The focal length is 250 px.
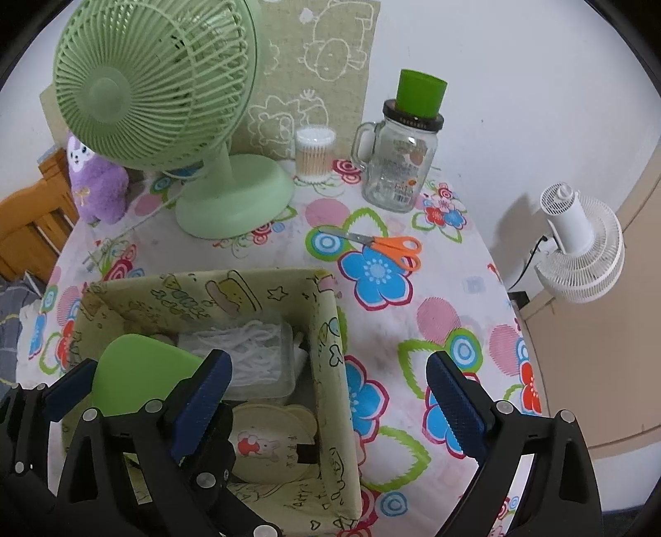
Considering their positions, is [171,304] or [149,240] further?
[149,240]

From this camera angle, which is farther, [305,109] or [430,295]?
[305,109]

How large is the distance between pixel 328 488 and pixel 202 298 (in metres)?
0.15

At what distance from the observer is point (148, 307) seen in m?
0.16

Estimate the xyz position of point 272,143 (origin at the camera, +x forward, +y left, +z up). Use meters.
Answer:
(0.371, 0.093, 0.231)

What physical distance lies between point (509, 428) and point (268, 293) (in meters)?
0.15

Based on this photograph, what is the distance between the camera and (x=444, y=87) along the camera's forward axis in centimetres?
18.8

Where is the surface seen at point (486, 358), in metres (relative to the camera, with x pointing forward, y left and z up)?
(0.230, -0.172, -0.083)

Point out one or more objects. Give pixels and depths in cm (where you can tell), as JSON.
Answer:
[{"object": "green desk fan", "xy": [149, 83]}, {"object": "white fan", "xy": [578, 256]}, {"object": "purple plush", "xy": [95, 182]}, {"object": "green cup", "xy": [421, 94], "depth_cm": 19.8}, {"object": "cotton-swab tub", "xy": [315, 155], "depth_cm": 31.5}]

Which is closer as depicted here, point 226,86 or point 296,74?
point 226,86

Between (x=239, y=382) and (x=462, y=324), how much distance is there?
0.23 metres

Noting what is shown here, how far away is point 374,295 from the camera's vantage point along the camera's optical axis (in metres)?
0.26

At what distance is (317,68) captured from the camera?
10.55 inches

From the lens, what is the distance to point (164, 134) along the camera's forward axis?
0.14 m

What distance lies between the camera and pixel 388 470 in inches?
6.75

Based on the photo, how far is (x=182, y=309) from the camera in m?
0.17

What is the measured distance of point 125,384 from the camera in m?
0.10

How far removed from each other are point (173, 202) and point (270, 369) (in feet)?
1.02
